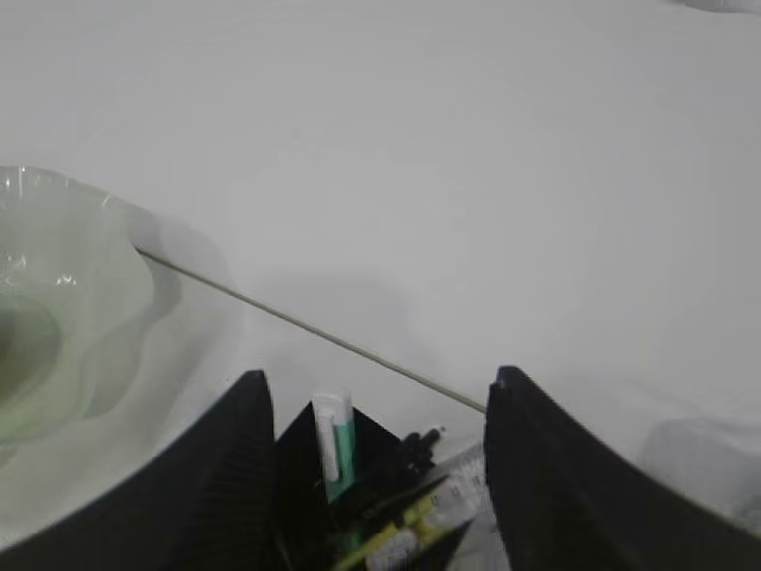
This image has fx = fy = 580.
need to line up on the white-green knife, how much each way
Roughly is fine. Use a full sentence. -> Lining up the fingers on the white-green knife means moving them 15 mm to the left and 81 mm down.
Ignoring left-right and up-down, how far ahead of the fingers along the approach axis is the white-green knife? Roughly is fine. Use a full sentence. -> To be level with the white-green knife, the gripper must still advance 77 mm.
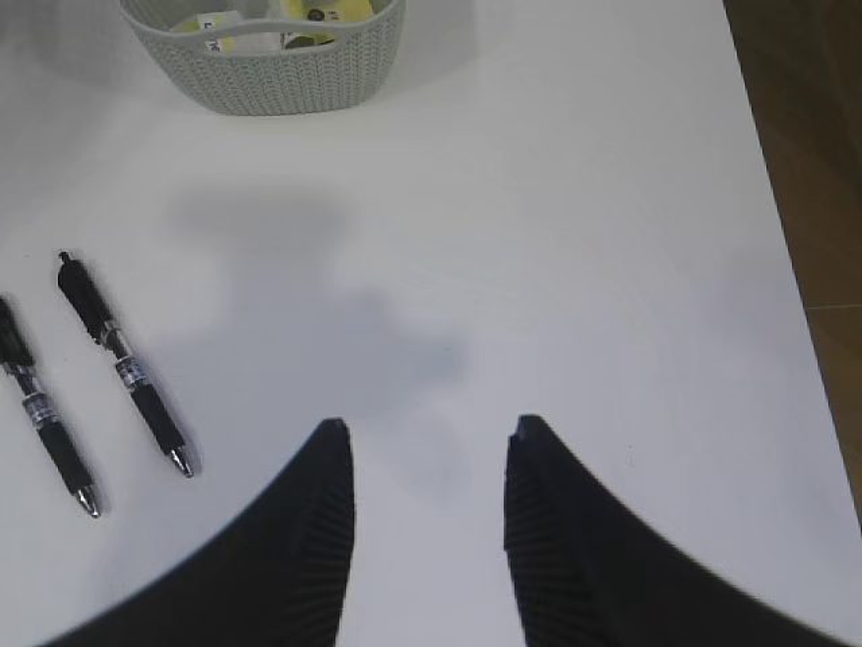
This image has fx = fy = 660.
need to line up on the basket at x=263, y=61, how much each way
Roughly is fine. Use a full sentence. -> Lining up the fingers on the basket means moving them 79 mm to the left and 42 mm up.
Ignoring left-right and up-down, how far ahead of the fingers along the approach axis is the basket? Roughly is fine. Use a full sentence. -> To be level with the basket, the gripper must still advance 266 mm.
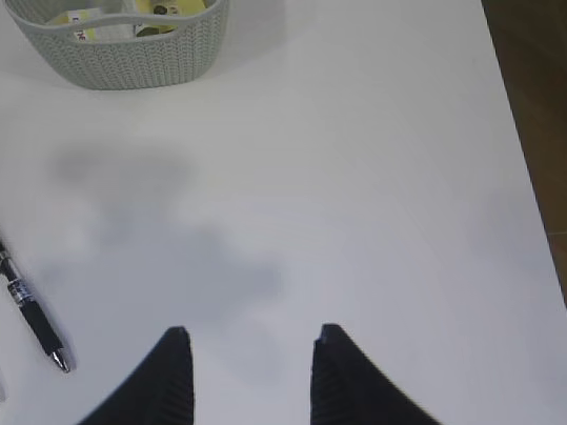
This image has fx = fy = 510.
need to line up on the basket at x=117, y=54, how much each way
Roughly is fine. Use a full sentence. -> Lining up the fingers on the basket means moving them 85 mm to the left and 38 mm up.
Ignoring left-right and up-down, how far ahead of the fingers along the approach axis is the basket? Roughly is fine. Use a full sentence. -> To be level with the basket, the gripper must still advance 273 mm.
